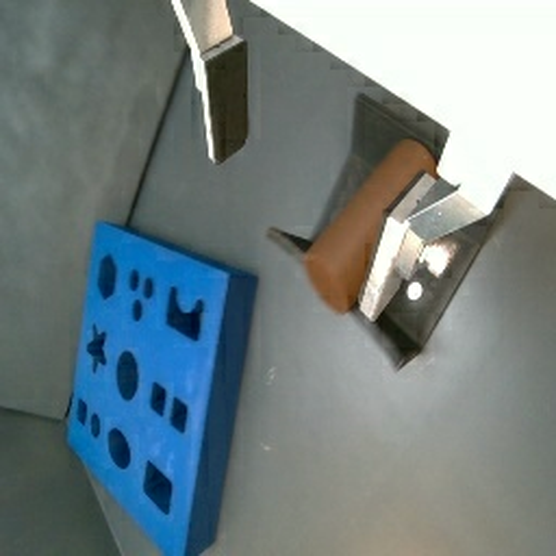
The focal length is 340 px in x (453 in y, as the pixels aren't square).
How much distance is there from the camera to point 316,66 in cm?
32.7

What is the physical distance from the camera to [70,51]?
1.297ft

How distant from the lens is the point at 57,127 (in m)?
0.42

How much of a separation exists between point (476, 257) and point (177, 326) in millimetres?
276

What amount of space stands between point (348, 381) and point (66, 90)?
0.41m

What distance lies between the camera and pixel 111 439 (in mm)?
408

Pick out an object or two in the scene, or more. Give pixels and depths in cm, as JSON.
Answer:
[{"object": "peg", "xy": [355, 222], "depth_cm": 21.9}]

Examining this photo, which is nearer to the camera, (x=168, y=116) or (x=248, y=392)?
(x=248, y=392)

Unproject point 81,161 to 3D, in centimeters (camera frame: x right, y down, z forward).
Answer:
(-24.5, -11.5, 43.5)

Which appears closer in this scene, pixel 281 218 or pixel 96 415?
pixel 281 218

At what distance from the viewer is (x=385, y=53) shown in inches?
2.85

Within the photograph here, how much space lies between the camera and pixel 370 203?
223 millimetres

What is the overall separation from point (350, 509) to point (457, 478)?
90mm

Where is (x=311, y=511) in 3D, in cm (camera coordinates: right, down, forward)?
(3.7, 16.1, 31.4)

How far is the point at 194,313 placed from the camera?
0.39m

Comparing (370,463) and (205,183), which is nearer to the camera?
(370,463)

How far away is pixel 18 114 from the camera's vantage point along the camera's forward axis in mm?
407

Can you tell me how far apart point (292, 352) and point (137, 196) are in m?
0.28
